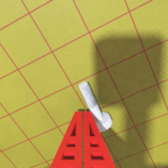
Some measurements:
The z-distance from the camera to the bolt at column 98, row 118 is 12.9 cm.
The distance from the camera to the point at column 12, row 39 is 11.7 cm.
The z-distance from the camera to the point at column 163, row 62 is 12.4 cm.
Depth comparison of the point at column 50, row 4 and the point at column 63, row 122: the farther is the point at column 63, row 122.
The camera sees the point at column 16, row 54 at a depth of 12.1 cm.
The point at column 20, row 148 and the bolt at column 98, row 118 are 6.7 cm apart.
The z-distance from the camera to the point at column 20, row 148 is 15.2 cm.
The distance from the point at column 19, row 73 to the point at column 50, row 4 is 4.6 cm.
